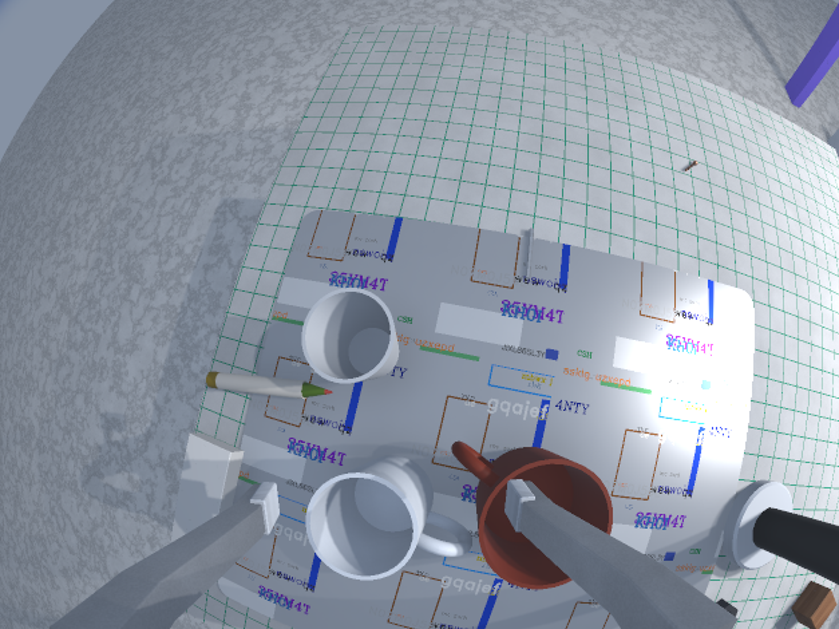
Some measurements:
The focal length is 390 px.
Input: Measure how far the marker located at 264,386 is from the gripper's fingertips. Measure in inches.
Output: 8.7 inches
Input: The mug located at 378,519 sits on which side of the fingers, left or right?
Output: left
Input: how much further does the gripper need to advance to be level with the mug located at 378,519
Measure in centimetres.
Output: 15.1 centimetres
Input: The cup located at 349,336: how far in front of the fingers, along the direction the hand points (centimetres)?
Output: 19.3 centimetres
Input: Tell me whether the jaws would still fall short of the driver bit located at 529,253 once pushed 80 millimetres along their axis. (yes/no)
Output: yes
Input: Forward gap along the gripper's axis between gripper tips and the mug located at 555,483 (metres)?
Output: 0.130 metres
